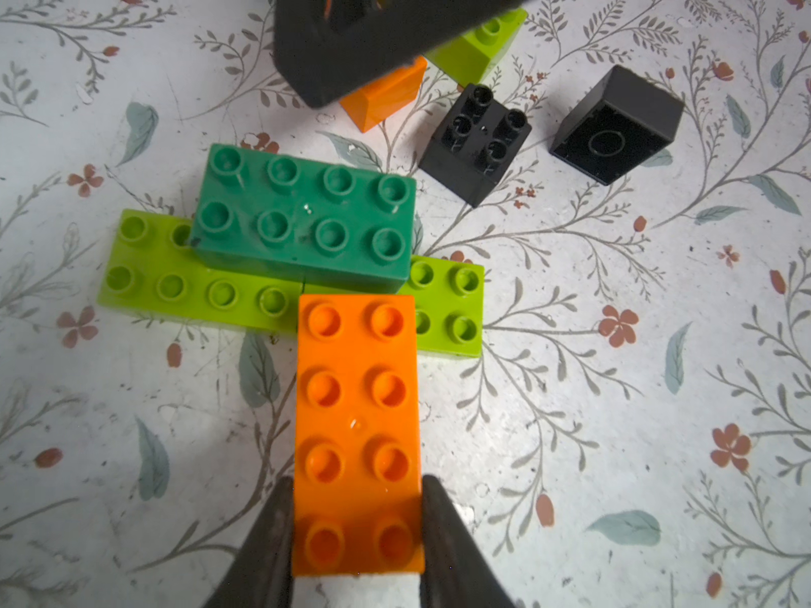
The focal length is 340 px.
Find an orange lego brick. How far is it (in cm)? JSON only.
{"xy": [357, 419], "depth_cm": 8.0}
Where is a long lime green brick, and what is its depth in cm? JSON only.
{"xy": [158, 279], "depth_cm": 11.3}
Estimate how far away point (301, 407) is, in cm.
8.0
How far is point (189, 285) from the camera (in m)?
0.115
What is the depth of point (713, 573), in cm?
12.6
